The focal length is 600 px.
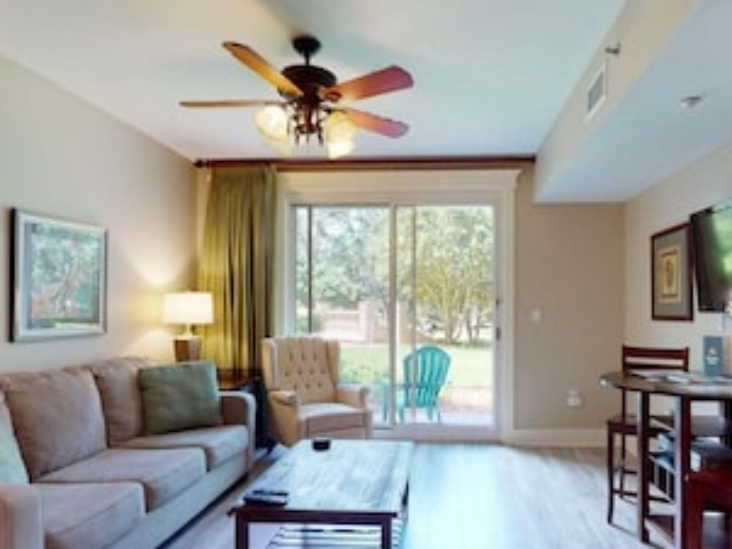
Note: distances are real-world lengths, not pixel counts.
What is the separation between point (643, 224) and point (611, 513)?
245 centimetres

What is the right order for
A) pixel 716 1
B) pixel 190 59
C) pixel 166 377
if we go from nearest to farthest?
pixel 716 1 < pixel 190 59 < pixel 166 377

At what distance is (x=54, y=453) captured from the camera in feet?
9.95

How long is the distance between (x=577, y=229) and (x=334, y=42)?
121 inches

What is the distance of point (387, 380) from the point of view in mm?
5419

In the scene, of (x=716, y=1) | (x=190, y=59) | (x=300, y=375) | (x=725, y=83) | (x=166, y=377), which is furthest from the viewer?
(x=300, y=375)

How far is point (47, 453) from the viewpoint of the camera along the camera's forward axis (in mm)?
2998

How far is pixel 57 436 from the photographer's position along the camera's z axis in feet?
10.1

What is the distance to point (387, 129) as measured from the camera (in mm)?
3201

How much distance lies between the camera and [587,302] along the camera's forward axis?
16.9 feet

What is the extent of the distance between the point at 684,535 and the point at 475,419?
301 centimetres

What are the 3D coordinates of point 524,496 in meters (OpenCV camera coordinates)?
(1.03, 1.43, 3.73)

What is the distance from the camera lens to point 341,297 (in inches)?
215

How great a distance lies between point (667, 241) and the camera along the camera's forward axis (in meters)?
4.16

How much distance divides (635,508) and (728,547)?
861mm

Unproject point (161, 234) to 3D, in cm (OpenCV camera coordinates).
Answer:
(-157, -30, 497)

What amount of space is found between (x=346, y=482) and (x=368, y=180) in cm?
322

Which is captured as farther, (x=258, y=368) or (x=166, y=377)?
(x=258, y=368)

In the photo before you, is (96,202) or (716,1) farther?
(96,202)

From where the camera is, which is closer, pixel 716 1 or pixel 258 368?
pixel 716 1

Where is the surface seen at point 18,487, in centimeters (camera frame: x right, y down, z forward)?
(-116, 73, 213)

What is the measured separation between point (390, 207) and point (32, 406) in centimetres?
325

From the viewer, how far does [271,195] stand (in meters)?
5.32
